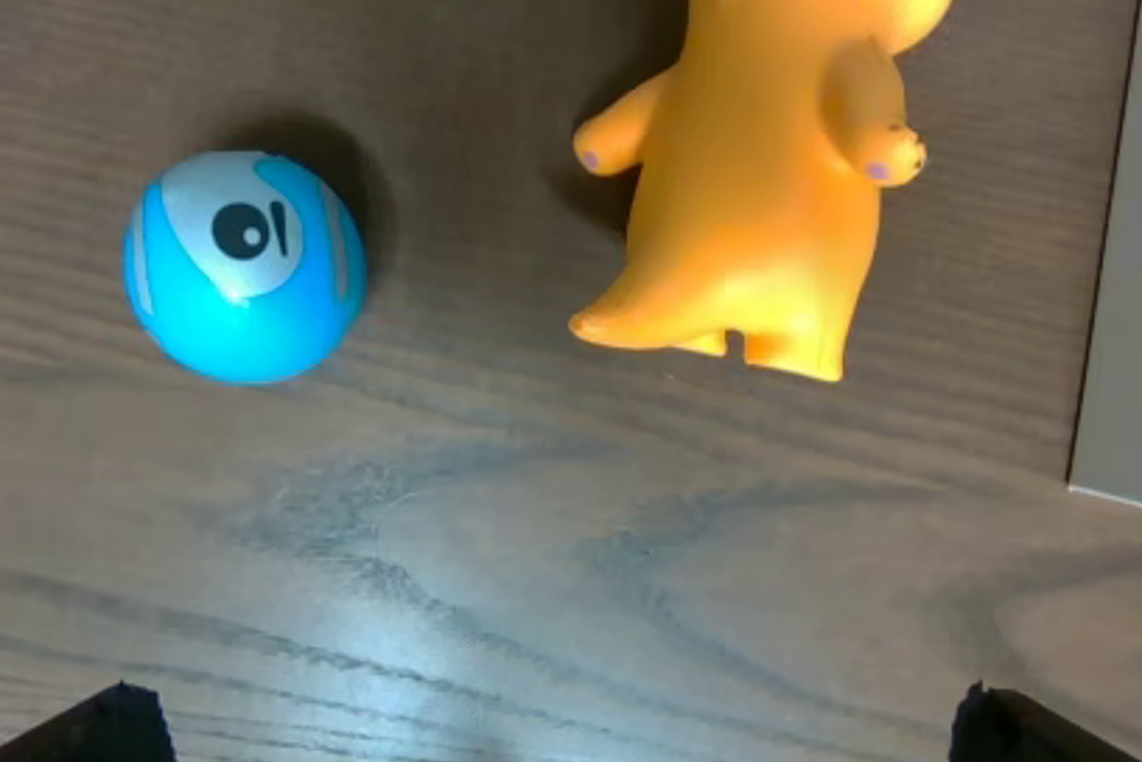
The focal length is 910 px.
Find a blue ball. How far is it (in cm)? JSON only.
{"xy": [244, 250], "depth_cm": 20.7}
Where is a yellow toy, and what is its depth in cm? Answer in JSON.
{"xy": [765, 133], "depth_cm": 21.0}
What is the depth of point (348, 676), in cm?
27.6
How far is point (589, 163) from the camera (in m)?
0.26
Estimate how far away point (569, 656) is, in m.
0.28
